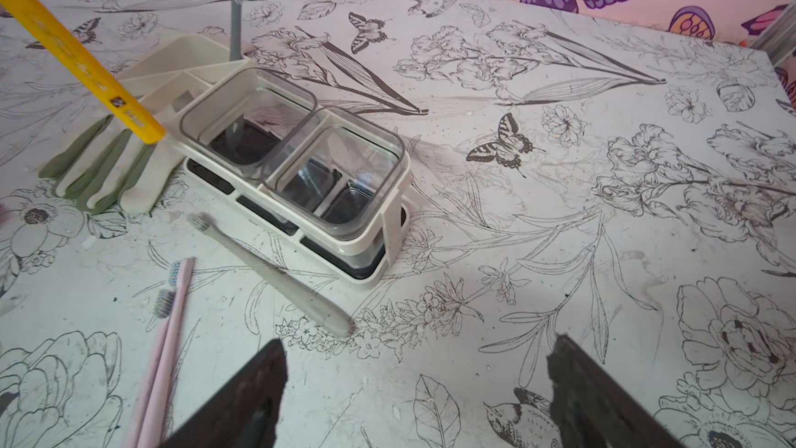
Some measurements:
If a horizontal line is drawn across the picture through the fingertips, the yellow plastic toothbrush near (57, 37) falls above it.
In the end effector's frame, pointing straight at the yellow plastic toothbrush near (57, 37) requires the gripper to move up.
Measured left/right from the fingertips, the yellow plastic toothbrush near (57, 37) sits 7.3 inches left.
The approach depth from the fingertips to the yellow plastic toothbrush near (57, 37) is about 4.2 inches.
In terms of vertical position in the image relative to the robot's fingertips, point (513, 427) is further down.
